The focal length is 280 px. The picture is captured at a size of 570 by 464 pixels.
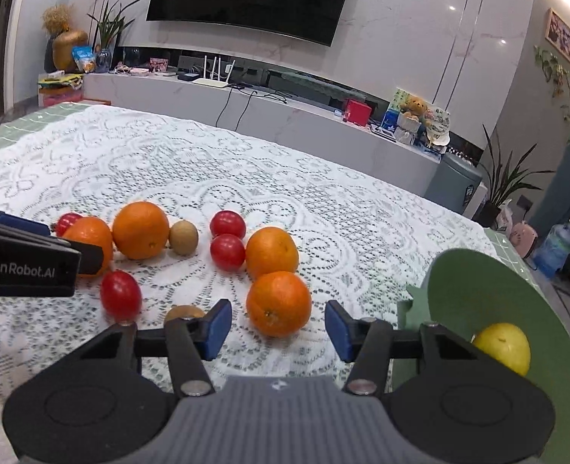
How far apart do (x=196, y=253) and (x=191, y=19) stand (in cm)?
176.2

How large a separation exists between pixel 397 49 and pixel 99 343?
5.931ft

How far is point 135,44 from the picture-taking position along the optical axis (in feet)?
4.894

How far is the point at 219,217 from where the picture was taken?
0.243 m

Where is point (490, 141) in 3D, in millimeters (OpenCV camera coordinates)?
(1350, -599, 1439)

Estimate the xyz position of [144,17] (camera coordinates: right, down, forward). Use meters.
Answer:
(-0.953, -1.484, 1.351)

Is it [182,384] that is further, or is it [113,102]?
[113,102]

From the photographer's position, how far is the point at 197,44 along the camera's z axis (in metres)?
1.464

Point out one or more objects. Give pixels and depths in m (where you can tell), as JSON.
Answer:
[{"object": "kiwi", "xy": [182, 312]}, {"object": "green bowl", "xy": [511, 287], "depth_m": 0.195}, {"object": "yellow lemon", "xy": [506, 345], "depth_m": 0.156}]

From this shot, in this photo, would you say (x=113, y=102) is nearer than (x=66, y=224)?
No

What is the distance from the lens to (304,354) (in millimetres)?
182

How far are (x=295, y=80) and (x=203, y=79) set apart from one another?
0.552m

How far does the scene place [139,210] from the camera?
0.191 m

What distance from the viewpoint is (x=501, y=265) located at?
19.9 cm

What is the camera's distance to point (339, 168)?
19.26 inches

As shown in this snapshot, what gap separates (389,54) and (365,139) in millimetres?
576

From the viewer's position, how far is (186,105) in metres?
1.454

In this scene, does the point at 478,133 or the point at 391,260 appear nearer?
the point at 391,260
